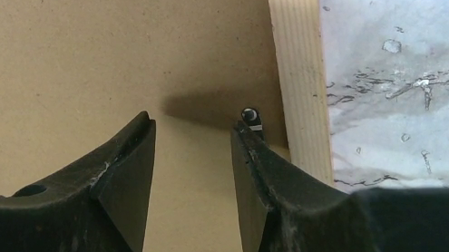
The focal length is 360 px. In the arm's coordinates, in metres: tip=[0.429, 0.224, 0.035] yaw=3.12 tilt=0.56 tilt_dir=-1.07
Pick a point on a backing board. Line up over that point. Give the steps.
Backing board: pixel (94, 24)
Going straight down, the gripper lands at: (199, 117)
Gap right in the picture ≈ -0.045 m
Gap up in the picture ≈ 0.040 m
Picture right, in the arm's axes = (cos(yaw), sin(yaw)) = (cos(3.12), sin(3.12)) = (-1.000, 0.022)
Picture up, in the arm's axes = (-sin(yaw), cos(yaw)) = (-0.022, -1.000)
Move = gap right · picture right + gap up · picture up = -0.045 · (-1.000, 0.022) + 0.040 · (-0.022, -1.000) = (0.044, -0.041) m
New position = tip + move = (0.429, 0.224) + (0.044, -0.041) = (0.473, 0.183) m
Length of the move = √(0.044² + (-0.041)²) = 0.060 m
Lined up before the move (within 0.02 m)? 0.060 ≥ 0.02, so no
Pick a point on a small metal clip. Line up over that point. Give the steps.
Small metal clip: pixel (250, 118)
Going straight down, the gripper lands at: (199, 117)
Gap right in the picture ≈ 0.023 m
Gap up in the picture ≈ 0.002 m
Picture right, in the arm's axes = (cos(yaw), sin(yaw)) = (cos(3.12), sin(3.12)) = (-1.000, 0.022)
Picture up, in the arm's axes = (-sin(yaw), cos(yaw)) = (-0.022, -1.000)
Move = gap right · picture right + gap up · picture up = 0.023 · (-1.000, 0.022) + 0.002 · (-0.022, -1.000) = (-0.023, -0.001) m
New position = tip + move = (0.429, 0.224) + (-0.023, -0.001) = (0.406, 0.223) m
Length of the move = √((-0.023)² + (-0.001)²) = 0.023 m
Lined up before the move (within 0.02 m)? 0.023 ≥ 0.02, so no
